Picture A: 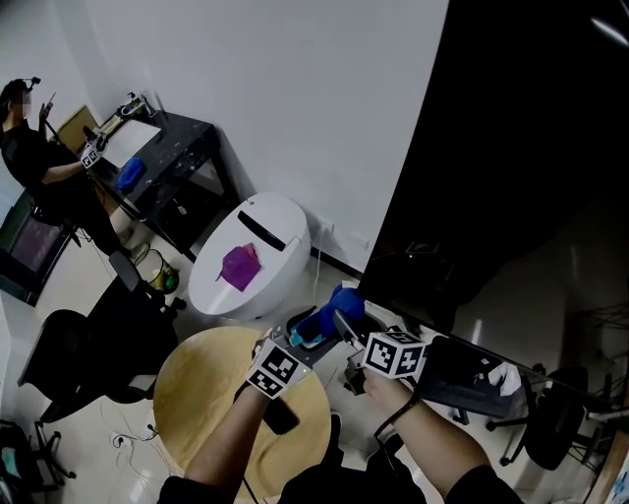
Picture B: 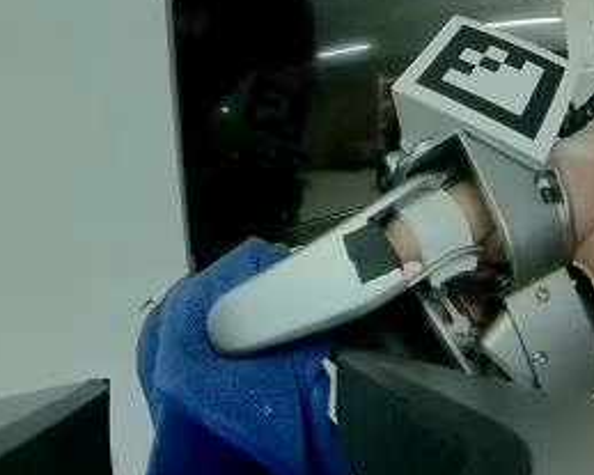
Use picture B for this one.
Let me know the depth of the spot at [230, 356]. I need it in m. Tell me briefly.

0.130 m, roughly.

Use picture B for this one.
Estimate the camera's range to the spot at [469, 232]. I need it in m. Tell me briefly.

Roughly 0.143 m from the viewpoint.

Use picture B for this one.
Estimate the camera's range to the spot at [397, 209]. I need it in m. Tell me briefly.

Roughly 0.139 m.

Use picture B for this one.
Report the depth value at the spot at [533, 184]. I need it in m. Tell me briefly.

Close to 0.138 m.

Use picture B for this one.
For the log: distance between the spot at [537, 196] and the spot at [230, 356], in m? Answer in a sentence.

I get 0.142 m.

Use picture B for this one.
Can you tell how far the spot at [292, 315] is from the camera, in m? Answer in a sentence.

I'd estimate 0.133 m.

